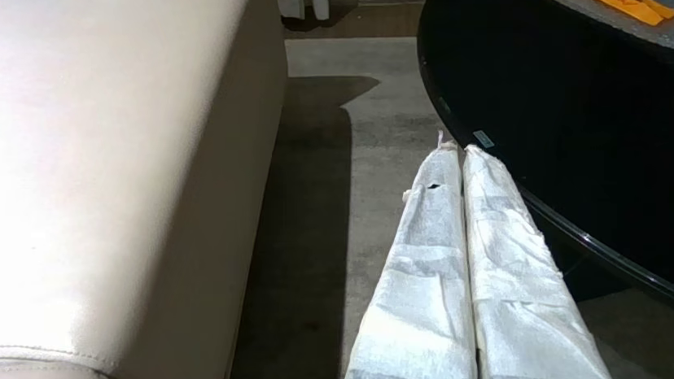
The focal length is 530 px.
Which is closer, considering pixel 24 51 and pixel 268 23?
pixel 24 51

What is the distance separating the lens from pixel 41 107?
0.58 metres

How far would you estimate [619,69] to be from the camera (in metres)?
0.56

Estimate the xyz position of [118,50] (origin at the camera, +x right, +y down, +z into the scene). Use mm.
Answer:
(-251, -161, 651)

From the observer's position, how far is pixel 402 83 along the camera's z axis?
1331mm

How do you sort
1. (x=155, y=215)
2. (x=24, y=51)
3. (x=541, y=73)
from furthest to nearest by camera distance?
(x=24, y=51) > (x=541, y=73) > (x=155, y=215)

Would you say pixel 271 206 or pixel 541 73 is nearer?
pixel 541 73

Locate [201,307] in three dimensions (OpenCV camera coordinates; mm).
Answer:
(-132, 118, 544)

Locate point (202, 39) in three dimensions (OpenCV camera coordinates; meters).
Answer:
(-0.161, -0.182, 0.667)

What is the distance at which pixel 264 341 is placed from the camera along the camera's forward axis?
85.1 centimetres

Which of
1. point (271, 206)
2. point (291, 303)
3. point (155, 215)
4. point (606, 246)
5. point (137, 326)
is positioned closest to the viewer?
point (606, 246)

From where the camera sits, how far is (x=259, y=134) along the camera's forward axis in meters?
0.81

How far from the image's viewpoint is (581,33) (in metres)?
0.62

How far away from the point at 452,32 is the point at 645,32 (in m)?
0.24

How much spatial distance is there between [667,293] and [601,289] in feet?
1.65

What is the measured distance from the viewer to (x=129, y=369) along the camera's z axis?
402mm

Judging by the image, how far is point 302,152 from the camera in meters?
1.17

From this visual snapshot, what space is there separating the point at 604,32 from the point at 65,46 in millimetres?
653

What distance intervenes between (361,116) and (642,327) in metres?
0.74

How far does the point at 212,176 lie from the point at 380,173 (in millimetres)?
561

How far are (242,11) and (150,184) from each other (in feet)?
1.17

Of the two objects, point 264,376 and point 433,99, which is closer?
point 433,99

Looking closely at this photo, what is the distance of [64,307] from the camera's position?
40.9 cm
